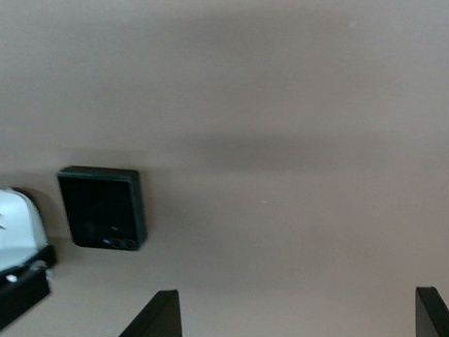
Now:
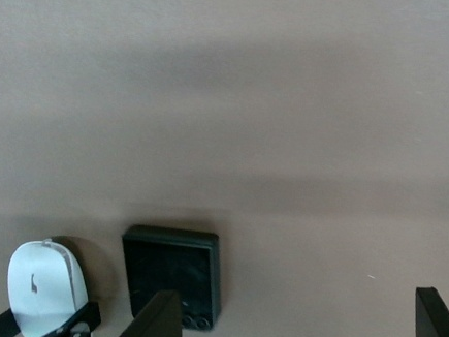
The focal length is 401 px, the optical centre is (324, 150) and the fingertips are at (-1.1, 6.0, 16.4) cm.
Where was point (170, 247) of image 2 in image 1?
[96, 182]
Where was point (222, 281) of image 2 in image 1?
[145, 210]
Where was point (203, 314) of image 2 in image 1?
[130, 237]
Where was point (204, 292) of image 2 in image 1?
[129, 218]
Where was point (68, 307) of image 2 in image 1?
[28, 242]
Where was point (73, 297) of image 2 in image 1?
[33, 234]
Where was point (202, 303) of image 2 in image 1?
[128, 228]
